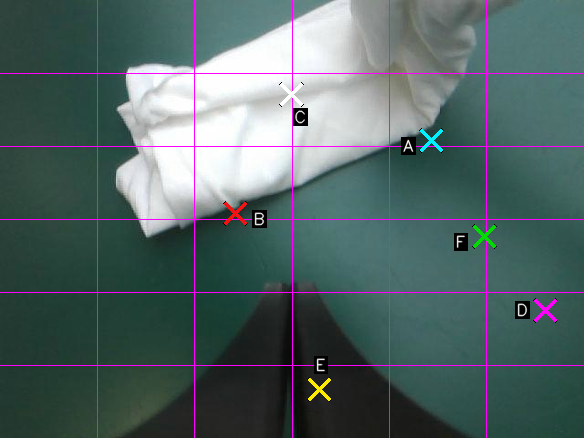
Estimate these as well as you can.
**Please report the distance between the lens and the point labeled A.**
36.1 cm

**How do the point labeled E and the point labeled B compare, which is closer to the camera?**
The point labeled E

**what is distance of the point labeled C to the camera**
35.7 cm

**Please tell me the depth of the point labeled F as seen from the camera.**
34.1 cm

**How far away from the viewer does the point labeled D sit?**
32.6 cm

